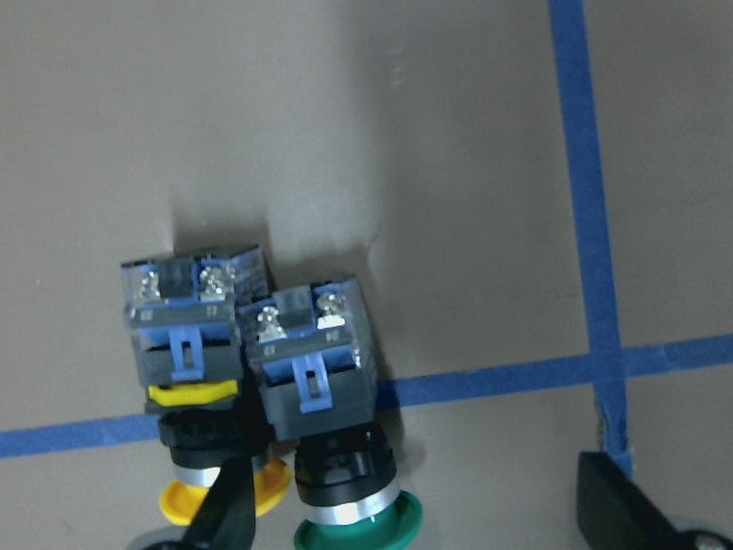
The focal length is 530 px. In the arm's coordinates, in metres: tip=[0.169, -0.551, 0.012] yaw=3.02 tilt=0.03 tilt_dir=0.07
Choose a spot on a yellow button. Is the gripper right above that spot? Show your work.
Yellow button: pixel (184, 322)
Spot straight below the gripper: (408, 436)
Offset right in the picture ≈ -0.058 m
Offset up in the picture ≈ 0.049 m
Picture right, in the arm's axes = (cos(yaw), sin(yaw)) = (cos(3.02), sin(3.02)) = (-0.993, 0.121)
Picture up, in the arm's axes = (-sin(yaw), cos(yaw)) = (-0.121, -0.993)
Move = offset right × picture right + offset up × picture up = -0.058 × (-0.993, 0.121) + 0.049 × (-0.121, -0.993) = (0.052, -0.056) m
New position = tip + move = (0.169, -0.551) + (0.052, -0.056) = (0.221, -0.607) m
Length of the move = √(0.052² + (-0.056)²) = 0.076 m
Lined up (within 0.02 m)? 0.076 ≥ 0.02, so no
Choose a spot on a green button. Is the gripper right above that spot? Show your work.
Green button: pixel (333, 391)
Spot straight below the gripper: (408, 436)
Offset right in the picture ≈ -0.021 m
Offset up in the picture ≈ 0.029 m
Picture right, in the arm's axes = (cos(yaw), sin(yaw)) = (cos(3.02), sin(3.02)) = (-0.993, 0.121)
Picture up, in the arm's axes = (-sin(yaw), cos(yaw)) = (-0.121, -0.993)
Move = offset right × picture right + offset up × picture up = -0.021 × (-0.993, 0.121) + 0.029 × (-0.121, -0.993) = (0.017, -0.031) m
New position = tip + move = (0.169, -0.551) + (0.017, -0.031) = (0.186, -0.582) m
Length of the move = √(0.017² + (-0.031)²) = 0.035 m
Lined up (within 0.02 m)? 0.035 ≥ 0.02, so no
